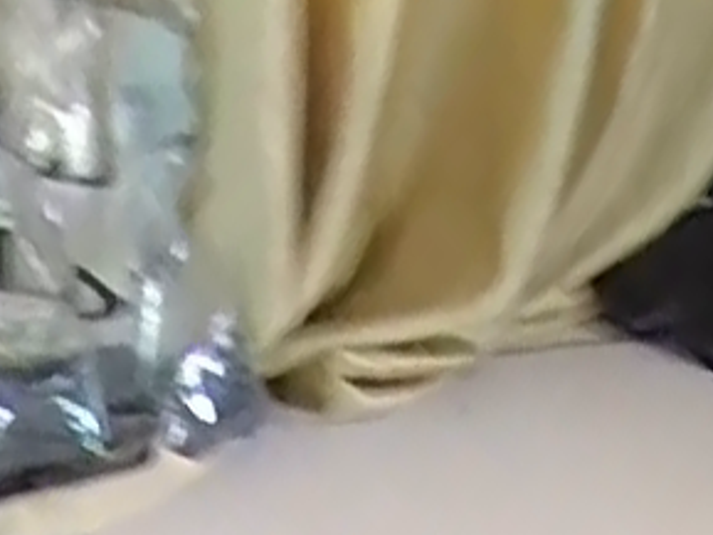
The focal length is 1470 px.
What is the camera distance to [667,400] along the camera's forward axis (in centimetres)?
113.9

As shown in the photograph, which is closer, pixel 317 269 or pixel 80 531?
pixel 80 531

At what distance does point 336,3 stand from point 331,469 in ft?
0.992

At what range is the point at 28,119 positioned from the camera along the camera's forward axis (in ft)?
3.126

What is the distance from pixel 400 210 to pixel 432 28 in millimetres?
138

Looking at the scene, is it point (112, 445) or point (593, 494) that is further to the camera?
point (593, 494)

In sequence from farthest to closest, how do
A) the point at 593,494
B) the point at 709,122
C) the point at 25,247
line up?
the point at 709,122 > the point at 593,494 > the point at 25,247

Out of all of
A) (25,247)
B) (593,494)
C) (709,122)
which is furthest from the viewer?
(709,122)

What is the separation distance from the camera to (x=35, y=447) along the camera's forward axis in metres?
0.901

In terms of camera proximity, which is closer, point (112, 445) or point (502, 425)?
point (112, 445)

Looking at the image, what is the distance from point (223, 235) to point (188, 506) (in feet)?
0.639

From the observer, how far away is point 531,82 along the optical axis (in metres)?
1.006

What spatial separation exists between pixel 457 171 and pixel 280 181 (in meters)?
0.140

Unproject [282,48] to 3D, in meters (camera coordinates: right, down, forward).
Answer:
(-0.046, -0.139, 0.950)

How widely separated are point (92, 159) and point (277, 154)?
4.68 inches

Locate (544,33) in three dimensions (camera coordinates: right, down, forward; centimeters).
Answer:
(12.6, -15.7, 99.3)

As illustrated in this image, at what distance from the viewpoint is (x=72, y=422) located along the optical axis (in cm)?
89.7

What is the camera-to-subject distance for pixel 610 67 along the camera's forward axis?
1.060 metres

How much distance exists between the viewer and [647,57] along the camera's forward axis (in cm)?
110.8

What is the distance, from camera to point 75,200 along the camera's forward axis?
954 millimetres

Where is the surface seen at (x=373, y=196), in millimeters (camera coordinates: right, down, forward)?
(13, -51, 1067)

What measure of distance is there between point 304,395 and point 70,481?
0.202 metres

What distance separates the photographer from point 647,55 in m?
1.108
